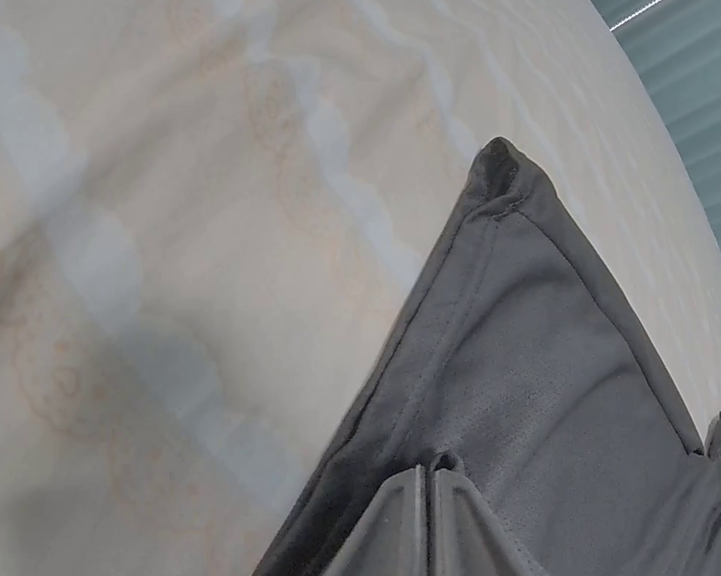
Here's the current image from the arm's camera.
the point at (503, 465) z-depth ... 11.7 cm
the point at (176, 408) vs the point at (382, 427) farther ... The point at (382, 427)
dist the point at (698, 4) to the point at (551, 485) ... 160.9 cm
